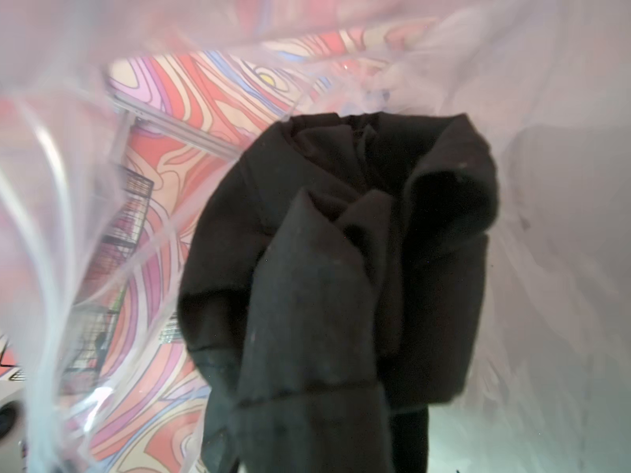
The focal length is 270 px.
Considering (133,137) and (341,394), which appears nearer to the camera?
(341,394)

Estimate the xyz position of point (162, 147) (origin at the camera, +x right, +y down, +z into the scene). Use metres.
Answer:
(-0.393, -0.213, 0.644)

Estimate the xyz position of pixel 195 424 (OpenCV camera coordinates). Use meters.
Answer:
(-0.289, 0.421, 0.610)

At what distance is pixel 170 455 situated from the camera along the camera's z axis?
57.4 cm

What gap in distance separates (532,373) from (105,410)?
718 millimetres

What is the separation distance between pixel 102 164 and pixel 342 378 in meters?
0.698

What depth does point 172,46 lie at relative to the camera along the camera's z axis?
18.84 inches

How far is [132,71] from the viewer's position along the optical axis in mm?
537

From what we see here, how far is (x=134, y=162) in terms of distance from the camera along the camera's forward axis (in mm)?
603

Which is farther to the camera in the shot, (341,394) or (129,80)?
(129,80)

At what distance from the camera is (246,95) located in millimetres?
561

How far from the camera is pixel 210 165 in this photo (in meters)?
0.709

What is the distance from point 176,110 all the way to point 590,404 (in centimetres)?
78.9

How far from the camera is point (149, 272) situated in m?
0.594

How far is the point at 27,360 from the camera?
42.7 cm

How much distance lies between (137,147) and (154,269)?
0.927 feet

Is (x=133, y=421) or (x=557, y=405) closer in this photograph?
(x=557, y=405)
